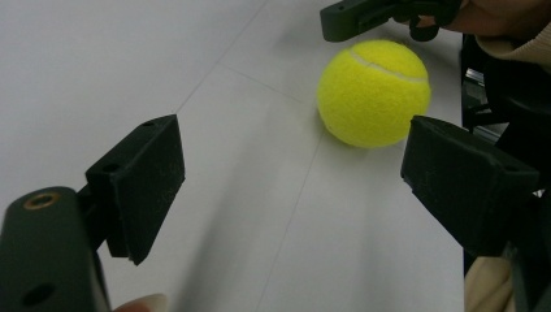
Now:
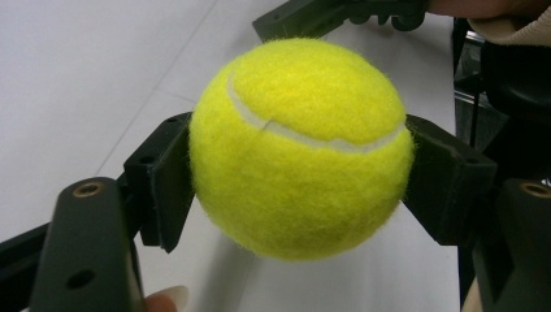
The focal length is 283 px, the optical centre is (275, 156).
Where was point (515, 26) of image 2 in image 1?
[513, 46]
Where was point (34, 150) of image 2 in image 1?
[120, 96]
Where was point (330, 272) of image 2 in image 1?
[361, 221]
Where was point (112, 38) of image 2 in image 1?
[181, 18]
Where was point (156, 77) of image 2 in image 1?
[217, 53]
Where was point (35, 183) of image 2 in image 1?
[121, 121]
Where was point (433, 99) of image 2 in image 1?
[444, 101]
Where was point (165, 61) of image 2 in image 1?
[225, 42]
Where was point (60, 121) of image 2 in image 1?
[140, 77]
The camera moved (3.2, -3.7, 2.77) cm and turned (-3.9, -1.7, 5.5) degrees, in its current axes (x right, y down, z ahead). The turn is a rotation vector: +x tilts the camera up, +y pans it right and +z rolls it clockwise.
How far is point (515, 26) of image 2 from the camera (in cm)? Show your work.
Same point in image 1: (513, 46)
Lens distortion: small
With the camera's turn undone = (513, 46) rotated by (3.9, 1.7, -5.5) degrees = (523, -4)
Disparity in y = -4 - 26 = -30 px
Pixels from centre = -4 - 156 = -160 px
Depth = (focal length × move down - pixels from centre × move ahead) / disparity = (283 × (-3.7) - (-160) × 2.77) / (-30) = (-1047.1 - (-443.2)) / (-30) = -603.9 / (-30) = 20.1 cm
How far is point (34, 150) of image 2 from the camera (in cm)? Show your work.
Same point in image 1: (120, 96)
Lens distortion: small
With the camera's turn undone = (120, 96) rotated by (3.9, 1.7, -5.5) degrees = (123, 92)
Disparity in x = 123 - 34 = 89 px
Pixels from centre = 123 - 275 = -152 px
Depth = (focal length × move right - pixels from centre × move ahead) / disparity = (283 × 3.2 - (-152) × 2.77) / 89 = (905.6 - (-421.04)) / 89 = 1326.64 / 89 = 14.9 cm
